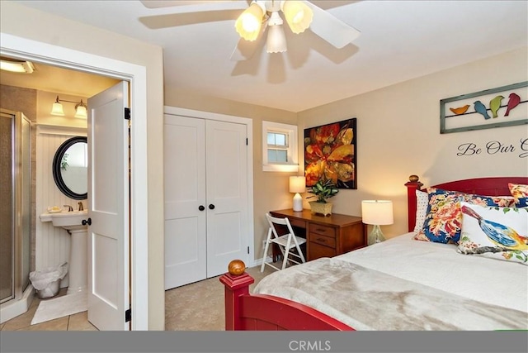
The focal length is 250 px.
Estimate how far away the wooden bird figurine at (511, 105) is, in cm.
194.5
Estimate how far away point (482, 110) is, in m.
2.09
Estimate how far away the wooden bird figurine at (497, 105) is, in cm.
202.3
